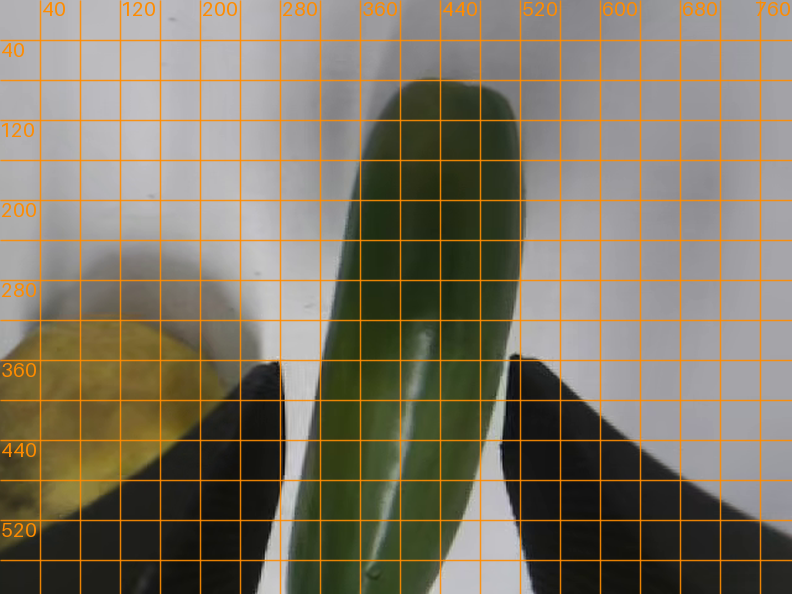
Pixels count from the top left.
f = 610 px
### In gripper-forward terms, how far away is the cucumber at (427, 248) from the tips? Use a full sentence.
Projected onto the approach axis, the distance from the fingertips to the cucumber at (427, 248) comes to 28 mm.

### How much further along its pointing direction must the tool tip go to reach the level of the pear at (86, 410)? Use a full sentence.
Along the tool axis, the pear at (86, 410) sits beyond the tool tip by 15 mm.

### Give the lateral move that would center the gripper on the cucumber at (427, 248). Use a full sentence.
The horizontal offset in the image from the tool tip to the cucumber at (427, 248) is 8 mm to the right.

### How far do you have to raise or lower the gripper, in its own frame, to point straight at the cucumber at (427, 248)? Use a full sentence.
The gripper's vertical error to the cucumber at (427, 248), expressed in its own frame, is 22 mm up.

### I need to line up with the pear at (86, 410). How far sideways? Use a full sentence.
Taken left-right from the claw, the pear at (86, 410) is located 68 mm to the left.

